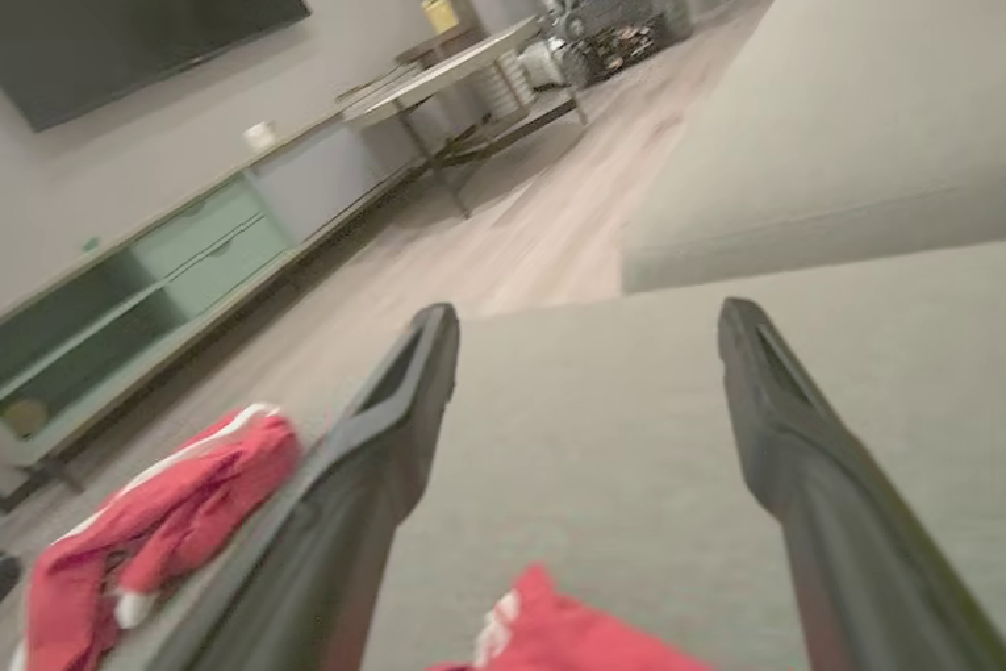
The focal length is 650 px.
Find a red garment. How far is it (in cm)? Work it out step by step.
Pixel: (166, 522)
Edge pixels: (100, 510), (171, 578)
Apparent size = √((171 − 100)² + (578 − 510)²) = 98 px
True size ≈ 6.2 cm
Distance = focal length × true size / apparent size = 650 × 6.2 / 98 = 41.1 cm
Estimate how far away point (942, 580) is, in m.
0.063
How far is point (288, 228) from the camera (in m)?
2.312
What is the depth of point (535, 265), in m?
1.605
